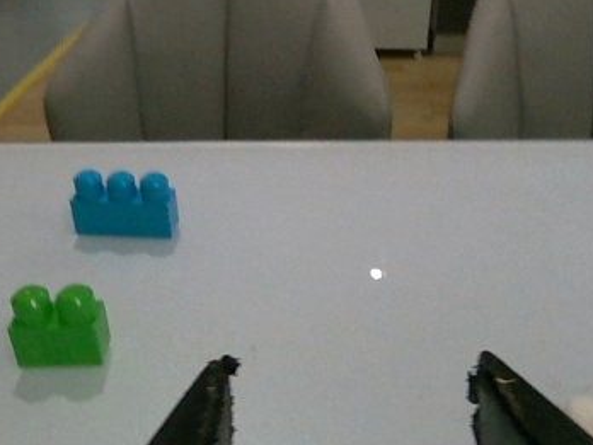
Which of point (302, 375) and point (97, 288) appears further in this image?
point (97, 288)

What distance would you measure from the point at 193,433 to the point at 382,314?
1.606 ft

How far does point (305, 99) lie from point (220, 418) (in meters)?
0.89

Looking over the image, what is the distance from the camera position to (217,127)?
1005 mm

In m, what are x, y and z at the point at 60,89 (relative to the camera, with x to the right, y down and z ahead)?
(-0.323, -0.182, 0.914)

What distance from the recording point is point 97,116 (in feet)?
3.04

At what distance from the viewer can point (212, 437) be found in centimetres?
8.2

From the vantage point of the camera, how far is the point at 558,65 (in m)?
0.97

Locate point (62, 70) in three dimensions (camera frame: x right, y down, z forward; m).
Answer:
(-0.323, -0.209, 0.921)

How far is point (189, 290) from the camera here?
58.4 cm

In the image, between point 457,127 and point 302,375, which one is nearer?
point 302,375

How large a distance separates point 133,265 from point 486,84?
550 mm

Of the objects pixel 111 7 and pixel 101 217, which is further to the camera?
pixel 111 7

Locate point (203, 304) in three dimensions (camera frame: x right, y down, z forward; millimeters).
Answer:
(-78, 68, 568)

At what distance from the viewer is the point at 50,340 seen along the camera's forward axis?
1.577 ft

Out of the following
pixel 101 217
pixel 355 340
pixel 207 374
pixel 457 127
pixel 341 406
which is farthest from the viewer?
pixel 457 127

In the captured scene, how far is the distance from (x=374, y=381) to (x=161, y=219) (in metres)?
0.26

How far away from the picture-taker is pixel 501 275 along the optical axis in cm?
60.8

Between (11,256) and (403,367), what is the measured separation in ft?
1.22

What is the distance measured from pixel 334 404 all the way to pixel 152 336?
0.15m

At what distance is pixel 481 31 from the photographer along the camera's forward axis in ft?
3.10

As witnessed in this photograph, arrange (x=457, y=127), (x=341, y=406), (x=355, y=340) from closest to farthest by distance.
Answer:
(x=341, y=406) < (x=355, y=340) < (x=457, y=127)

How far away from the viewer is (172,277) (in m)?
0.60
